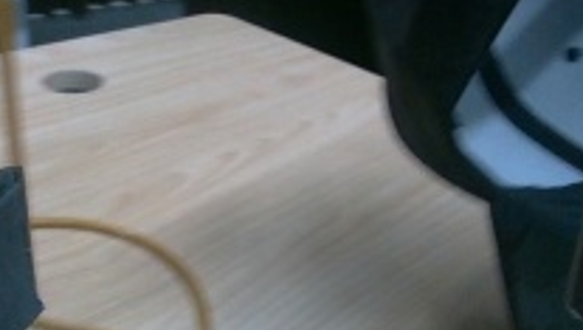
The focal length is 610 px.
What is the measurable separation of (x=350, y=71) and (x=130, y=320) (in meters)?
0.39

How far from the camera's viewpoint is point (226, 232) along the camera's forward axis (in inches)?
13.97

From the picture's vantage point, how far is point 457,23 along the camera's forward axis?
7.23 inches

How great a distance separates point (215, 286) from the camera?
1.029 ft

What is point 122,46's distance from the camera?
23.15 inches

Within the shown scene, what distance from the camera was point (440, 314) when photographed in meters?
0.32

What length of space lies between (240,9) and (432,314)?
51.71 inches

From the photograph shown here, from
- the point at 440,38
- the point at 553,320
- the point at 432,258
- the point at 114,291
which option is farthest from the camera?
the point at 432,258

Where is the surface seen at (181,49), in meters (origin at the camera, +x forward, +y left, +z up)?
(0.605, 0.110, 0.115)

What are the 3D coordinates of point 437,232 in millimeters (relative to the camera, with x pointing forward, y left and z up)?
(387, -90, -42)

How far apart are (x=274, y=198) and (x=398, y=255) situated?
0.281 feet

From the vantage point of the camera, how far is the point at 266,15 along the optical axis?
4.923 feet

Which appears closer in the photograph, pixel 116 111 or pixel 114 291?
pixel 114 291

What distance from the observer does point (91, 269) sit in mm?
309

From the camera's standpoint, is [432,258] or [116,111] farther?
[116,111]

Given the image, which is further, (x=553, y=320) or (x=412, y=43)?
(x=553, y=320)

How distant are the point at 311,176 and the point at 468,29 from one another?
0.25 metres

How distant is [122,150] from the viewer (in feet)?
1.37

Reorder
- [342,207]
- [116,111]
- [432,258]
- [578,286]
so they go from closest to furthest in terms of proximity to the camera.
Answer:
[578,286] → [432,258] → [342,207] → [116,111]

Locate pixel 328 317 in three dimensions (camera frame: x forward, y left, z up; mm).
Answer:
(308, -18, -76)

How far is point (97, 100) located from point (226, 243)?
203 mm

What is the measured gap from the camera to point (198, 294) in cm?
30.1

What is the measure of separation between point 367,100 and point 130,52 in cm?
22.7
